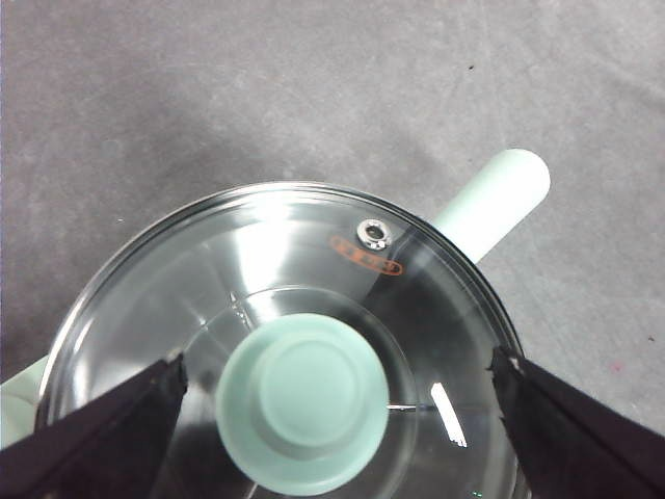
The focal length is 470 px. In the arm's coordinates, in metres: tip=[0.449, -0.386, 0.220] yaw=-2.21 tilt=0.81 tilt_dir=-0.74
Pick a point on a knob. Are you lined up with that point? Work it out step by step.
Knob: pixel (302, 400)
Spot straight below the gripper: (343, 365)
Offset right in the image ≈ -0.010 m
Offset up in the image ≈ -0.009 m
Image right, in the arm's axes = (cos(yaw), sin(yaw)) = (cos(-2.21), sin(-2.21)) = (-0.597, -0.803)
Image up, in the arm's axes = (-sin(yaw), cos(yaw)) = (0.803, -0.597)
Move = offset right · image right + offset up · image up = -0.010 · (-0.597, -0.803) + (-0.009) · (0.803, -0.597) = (-0.001, 0.013) m
Goal = tip + move = (0.449, -0.386) + (-0.001, 0.013) = (0.448, -0.373) m
Length of the move = √((-0.001)² + 0.013²) = 0.013 m
Lined up (within 0.02 m)? 0.013 < 0.02, so yes
